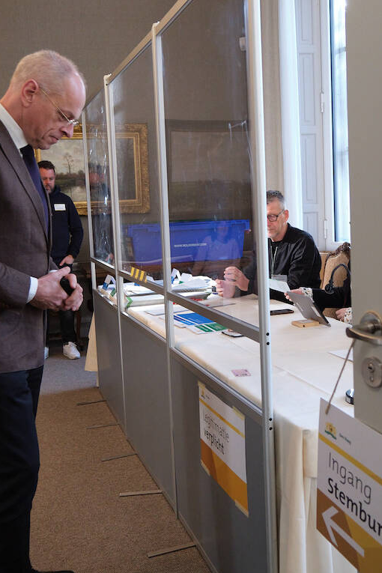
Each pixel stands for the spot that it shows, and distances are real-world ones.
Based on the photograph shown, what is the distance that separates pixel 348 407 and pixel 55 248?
5.08 m

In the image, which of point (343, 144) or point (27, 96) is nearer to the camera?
point (27, 96)

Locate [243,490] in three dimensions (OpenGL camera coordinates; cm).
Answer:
(16, -62, -200)

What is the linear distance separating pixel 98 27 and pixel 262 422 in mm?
6416

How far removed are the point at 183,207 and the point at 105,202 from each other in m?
1.62

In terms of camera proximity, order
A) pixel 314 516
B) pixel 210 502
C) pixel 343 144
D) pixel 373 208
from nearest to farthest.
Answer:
pixel 373 208 < pixel 314 516 < pixel 210 502 < pixel 343 144

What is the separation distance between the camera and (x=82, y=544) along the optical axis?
2669 mm

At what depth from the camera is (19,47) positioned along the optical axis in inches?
281

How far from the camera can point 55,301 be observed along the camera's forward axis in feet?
6.19

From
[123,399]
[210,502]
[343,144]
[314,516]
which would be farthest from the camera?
[343,144]

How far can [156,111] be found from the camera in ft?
8.80

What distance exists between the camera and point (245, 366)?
2211 mm

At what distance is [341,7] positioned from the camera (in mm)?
6150

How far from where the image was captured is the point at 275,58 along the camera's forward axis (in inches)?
237

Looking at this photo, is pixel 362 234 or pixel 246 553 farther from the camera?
pixel 246 553

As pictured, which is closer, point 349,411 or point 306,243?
point 349,411

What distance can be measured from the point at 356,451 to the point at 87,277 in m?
6.17

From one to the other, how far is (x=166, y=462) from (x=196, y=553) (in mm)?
489

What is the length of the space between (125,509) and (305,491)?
146cm

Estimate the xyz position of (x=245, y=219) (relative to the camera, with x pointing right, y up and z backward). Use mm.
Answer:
(152, 188, -1885)

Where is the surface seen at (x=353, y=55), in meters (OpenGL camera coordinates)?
(0.27, 0.38, -1.12)

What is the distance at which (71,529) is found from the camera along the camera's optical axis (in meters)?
2.81

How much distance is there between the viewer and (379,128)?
1059 mm
